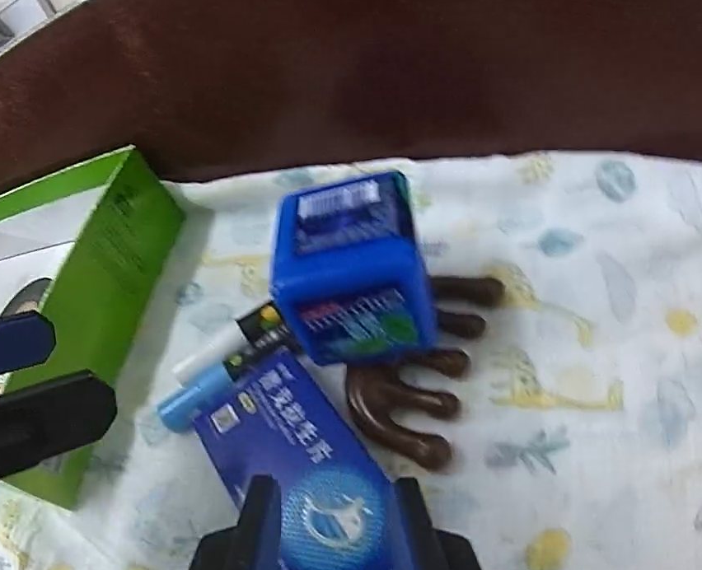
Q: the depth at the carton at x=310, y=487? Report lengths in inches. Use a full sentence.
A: The estimated depth of the carton at x=310, y=487 from the camera is 6.9 in.
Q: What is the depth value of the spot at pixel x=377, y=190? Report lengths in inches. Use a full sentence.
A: The distance from the camera to the spot at pixel x=377, y=190 is 7.4 in.
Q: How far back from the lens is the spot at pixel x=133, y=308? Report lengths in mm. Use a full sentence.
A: From the viewpoint of this photo, the spot at pixel x=133, y=308 is 281 mm away.
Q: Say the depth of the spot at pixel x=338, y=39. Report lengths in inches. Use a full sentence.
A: The spot at pixel x=338, y=39 has a depth from the camera of 8.7 in.
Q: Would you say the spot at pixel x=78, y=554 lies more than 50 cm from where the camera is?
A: Nope.
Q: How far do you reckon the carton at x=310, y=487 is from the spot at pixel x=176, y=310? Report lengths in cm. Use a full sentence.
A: The vector from the carton at x=310, y=487 to the spot at pixel x=176, y=310 has a length of 14.9 cm.
